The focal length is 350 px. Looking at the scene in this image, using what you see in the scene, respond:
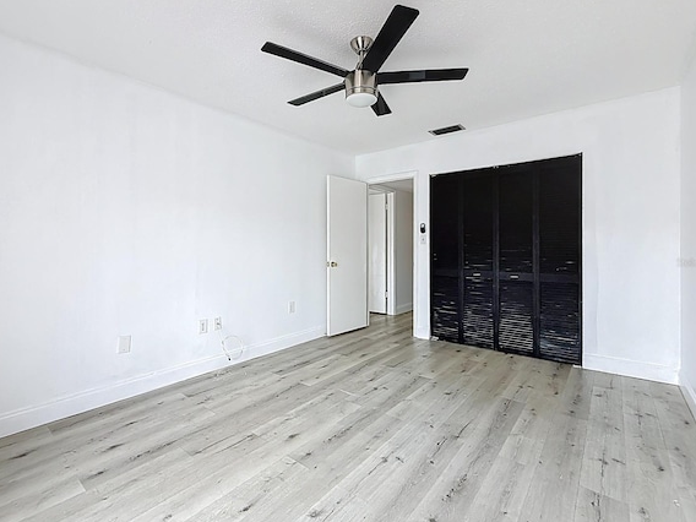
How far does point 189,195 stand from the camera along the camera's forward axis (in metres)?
3.05

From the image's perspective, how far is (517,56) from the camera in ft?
8.08

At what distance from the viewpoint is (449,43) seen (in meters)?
2.27

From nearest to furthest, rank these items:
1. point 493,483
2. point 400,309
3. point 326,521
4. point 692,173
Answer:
point 326,521 < point 493,483 < point 692,173 < point 400,309

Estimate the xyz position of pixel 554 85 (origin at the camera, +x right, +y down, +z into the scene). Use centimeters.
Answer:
(164, -140, 292)

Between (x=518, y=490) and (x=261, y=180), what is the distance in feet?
10.7

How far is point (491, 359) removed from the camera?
3.67m

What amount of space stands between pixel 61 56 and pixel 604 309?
4734mm

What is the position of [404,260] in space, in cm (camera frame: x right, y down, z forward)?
(97, -1, 622)

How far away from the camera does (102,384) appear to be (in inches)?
98.9

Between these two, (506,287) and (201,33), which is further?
(506,287)

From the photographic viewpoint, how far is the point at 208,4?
1.86 m

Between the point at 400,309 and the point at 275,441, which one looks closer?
the point at 275,441

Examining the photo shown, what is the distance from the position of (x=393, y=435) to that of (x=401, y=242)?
4221mm

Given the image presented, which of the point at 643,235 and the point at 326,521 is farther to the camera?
the point at 643,235

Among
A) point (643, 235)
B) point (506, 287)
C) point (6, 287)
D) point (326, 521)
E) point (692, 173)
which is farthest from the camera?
point (506, 287)

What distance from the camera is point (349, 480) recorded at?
174 centimetres

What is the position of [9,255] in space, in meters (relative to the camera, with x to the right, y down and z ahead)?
(-2.08, -0.03, 2.08)

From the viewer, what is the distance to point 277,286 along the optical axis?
3911mm

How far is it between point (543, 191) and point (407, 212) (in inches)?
111

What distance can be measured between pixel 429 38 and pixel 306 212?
2437mm

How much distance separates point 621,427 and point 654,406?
1.81 ft

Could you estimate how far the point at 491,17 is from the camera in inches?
80.0
